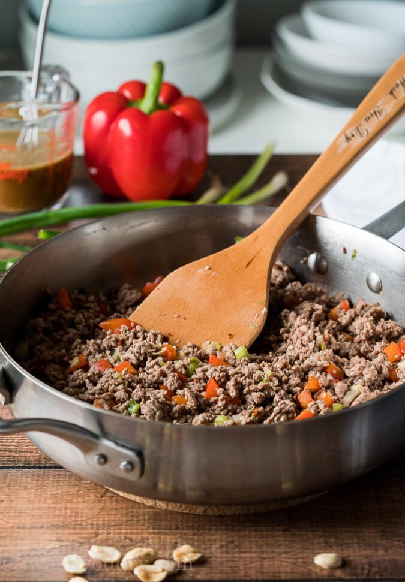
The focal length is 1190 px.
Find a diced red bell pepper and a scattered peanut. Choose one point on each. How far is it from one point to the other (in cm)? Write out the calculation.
Diced red bell pepper: pixel (117, 324), depth: about 70.4 cm
Scattered peanut: pixel (138, 558), depth: about 59.3 cm
Offset in the image plane: about 11.5 cm
Depth offset = 70.4 - 59.3 = 11.1 cm
Distance = sqrt(offset in the image plane^2 + depth offset^2) = sqrt(11.5^2 + 11.1^2) = 16.0 cm
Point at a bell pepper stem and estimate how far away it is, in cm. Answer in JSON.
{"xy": [152, 89], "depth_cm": 88.7}
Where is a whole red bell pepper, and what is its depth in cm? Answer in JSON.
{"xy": [146, 139], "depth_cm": 87.4}
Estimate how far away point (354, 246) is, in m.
0.726
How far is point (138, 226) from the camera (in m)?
0.744
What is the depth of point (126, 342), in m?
0.685
